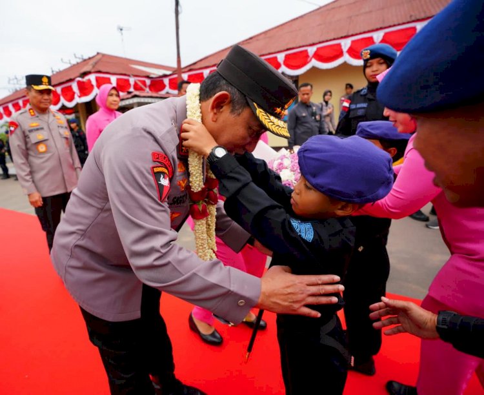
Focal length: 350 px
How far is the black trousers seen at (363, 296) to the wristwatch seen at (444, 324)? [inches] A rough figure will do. About 23 in.
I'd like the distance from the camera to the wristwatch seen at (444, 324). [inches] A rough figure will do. 34 in from the camera.
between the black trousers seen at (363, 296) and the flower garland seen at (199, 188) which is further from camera It's the black trousers.
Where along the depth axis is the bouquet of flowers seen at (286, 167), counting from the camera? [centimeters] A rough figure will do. The bouquet of flowers seen at (286, 167) sits about 136 cm away.
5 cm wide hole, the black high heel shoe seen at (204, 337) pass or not no
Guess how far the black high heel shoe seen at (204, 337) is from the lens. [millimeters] Looks like 1718 mm.
